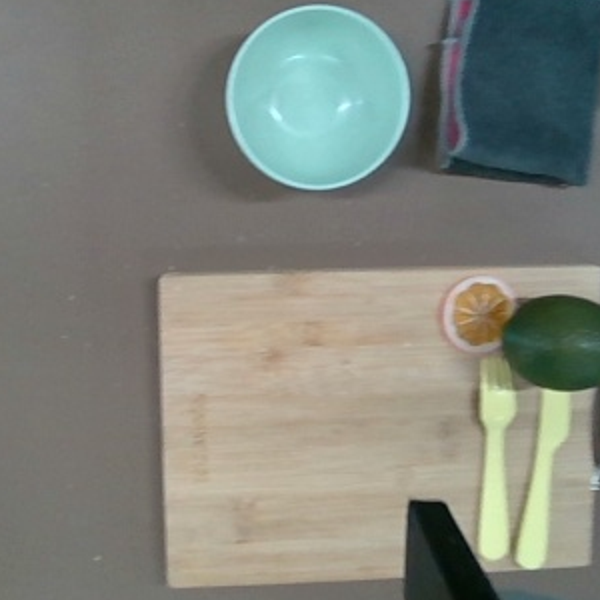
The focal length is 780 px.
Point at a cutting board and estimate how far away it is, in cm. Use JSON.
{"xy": [319, 395], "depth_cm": 56.9}
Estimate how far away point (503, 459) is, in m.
0.577
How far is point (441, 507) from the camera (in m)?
0.139
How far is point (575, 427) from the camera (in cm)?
58.4
